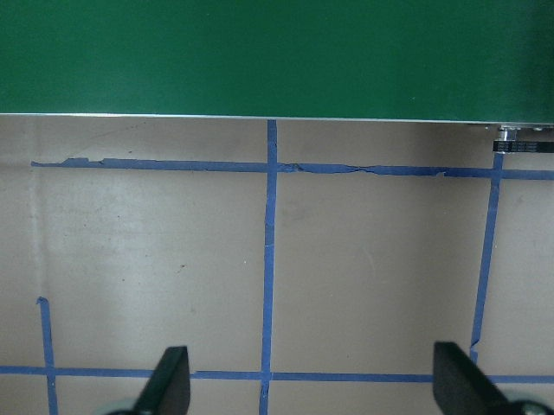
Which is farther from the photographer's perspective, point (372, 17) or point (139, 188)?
point (139, 188)

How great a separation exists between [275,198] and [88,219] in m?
0.20

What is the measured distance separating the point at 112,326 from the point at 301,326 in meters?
0.21

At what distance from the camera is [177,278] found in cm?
44.4

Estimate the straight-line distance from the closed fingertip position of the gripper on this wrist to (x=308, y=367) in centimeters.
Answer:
33.0

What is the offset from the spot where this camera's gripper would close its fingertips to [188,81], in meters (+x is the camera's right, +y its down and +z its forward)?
(-0.087, -0.163, 0.176)

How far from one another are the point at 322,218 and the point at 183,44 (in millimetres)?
218

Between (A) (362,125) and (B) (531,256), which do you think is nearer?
(A) (362,125)

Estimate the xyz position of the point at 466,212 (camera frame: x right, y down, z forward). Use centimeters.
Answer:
(20.2, 0.5, 43.4)

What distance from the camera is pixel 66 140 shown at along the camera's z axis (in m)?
0.41

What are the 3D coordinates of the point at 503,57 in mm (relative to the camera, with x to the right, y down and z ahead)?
(188, -126, 335)

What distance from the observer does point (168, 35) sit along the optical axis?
0.33 meters

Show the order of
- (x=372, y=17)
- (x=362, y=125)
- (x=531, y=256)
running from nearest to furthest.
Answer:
(x=372, y=17) → (x=362, y=125) → (x=531, y=256)

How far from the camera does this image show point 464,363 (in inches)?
4.97

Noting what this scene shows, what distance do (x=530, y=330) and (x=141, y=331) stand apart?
1.456 feet

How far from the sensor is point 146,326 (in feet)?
1.49

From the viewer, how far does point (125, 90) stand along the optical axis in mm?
337

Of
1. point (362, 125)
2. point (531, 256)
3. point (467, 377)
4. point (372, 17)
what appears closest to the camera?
point (467, 377)

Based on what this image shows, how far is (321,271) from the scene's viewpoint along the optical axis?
1.457ft

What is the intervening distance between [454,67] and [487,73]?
0.03 m

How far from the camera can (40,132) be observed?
1.355 ft

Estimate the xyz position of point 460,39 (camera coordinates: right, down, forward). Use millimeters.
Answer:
(151, -140, 332)

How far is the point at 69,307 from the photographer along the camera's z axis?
0.45m

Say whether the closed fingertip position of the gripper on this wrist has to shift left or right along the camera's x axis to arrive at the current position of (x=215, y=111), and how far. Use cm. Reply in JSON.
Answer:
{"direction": "left", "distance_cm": 6.5}

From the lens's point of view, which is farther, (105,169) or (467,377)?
(105,169)

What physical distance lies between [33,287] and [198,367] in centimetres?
20.4

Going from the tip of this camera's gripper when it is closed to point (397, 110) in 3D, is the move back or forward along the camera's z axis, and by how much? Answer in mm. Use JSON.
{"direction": "forward", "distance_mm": 179}
